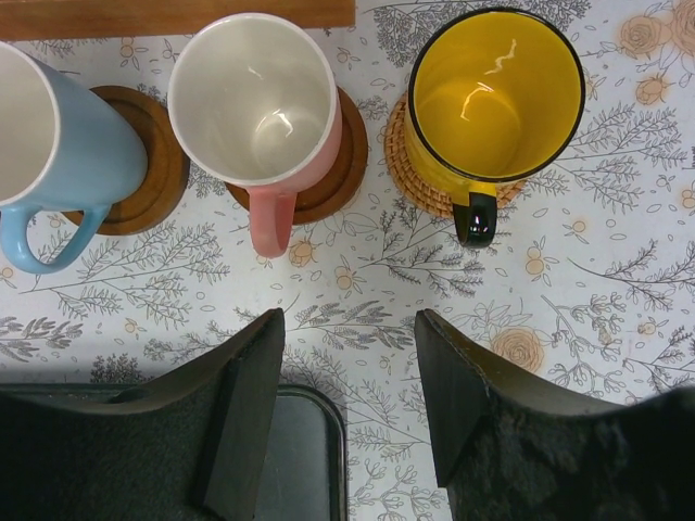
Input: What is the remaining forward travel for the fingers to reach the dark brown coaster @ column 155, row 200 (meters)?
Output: Something like 0.153 meters.
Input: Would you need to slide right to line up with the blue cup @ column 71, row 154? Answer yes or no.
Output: No.
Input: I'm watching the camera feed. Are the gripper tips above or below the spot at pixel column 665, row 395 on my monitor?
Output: The gripper tips appear above the spot at pixel column 665, row 395 in the shot.
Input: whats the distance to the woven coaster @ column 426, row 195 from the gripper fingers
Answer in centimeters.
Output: Close to 17.7 centimeters.
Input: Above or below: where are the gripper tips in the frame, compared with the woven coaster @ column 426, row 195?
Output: The gripper tips appear below the woven coaster @ column 426, row 195 in the frame.
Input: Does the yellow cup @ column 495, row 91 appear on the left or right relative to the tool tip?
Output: Should be right.
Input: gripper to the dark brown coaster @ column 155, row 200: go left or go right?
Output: My answer: left.
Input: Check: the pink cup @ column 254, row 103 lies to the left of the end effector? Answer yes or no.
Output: Yes.
